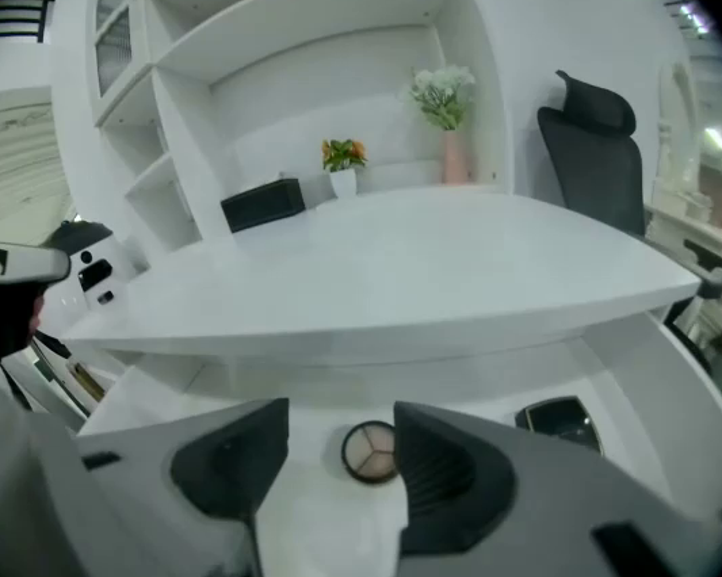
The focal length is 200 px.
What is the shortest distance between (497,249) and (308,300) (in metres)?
0.130

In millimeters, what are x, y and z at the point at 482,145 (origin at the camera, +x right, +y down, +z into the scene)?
(290, -337, 403)

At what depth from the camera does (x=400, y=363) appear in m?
0.214

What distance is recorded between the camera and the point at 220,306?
12.1cm

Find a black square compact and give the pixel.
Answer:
(556, 421)

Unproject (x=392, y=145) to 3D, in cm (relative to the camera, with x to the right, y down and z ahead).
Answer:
(9.7, -41.7, 53.9)

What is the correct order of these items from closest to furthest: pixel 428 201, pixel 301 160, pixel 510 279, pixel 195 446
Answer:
pixel 195 446 < pixel 510 279 < pixel 428 201 < pixel 301 160

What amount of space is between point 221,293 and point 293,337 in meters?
0.101

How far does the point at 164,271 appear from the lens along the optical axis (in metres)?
0.316

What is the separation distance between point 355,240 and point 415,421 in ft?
0.521

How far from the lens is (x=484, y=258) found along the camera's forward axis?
0.397ft

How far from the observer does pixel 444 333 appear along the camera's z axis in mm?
79

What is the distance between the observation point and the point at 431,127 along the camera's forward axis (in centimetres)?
50.9

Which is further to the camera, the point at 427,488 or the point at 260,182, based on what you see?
the point at 260,182

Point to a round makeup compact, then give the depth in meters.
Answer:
(370, 453), 0.126 meters

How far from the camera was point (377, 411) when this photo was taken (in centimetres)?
17.0

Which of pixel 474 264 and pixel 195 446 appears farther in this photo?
pixel 474 264

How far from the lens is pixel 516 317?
7.5 centimetres

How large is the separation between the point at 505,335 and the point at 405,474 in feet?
0.254
